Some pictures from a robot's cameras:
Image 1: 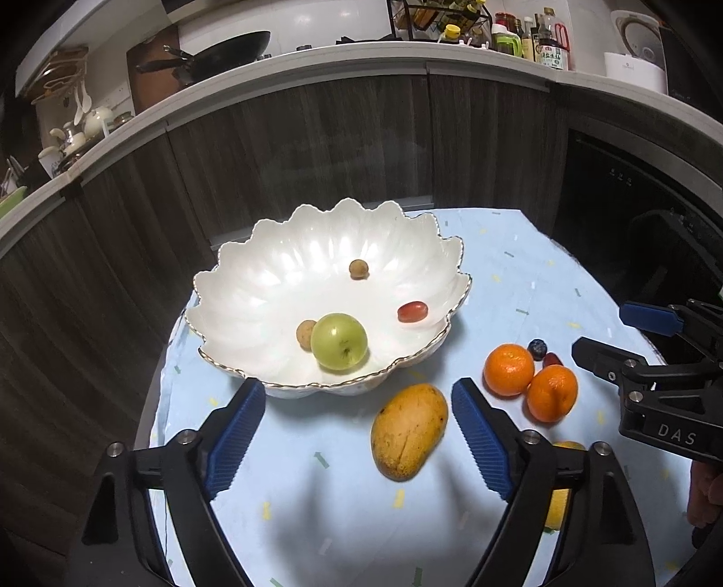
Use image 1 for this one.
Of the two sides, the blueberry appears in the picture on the right.
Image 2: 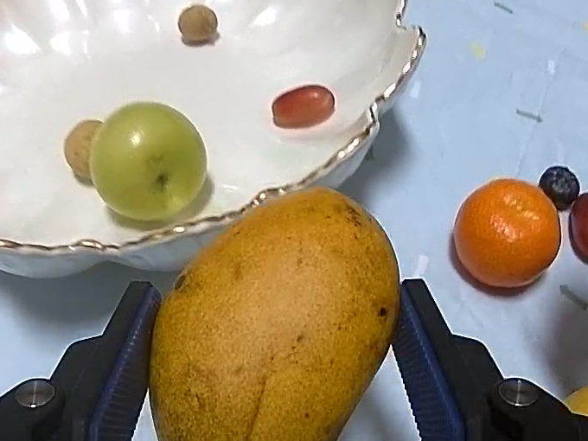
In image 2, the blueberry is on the right.
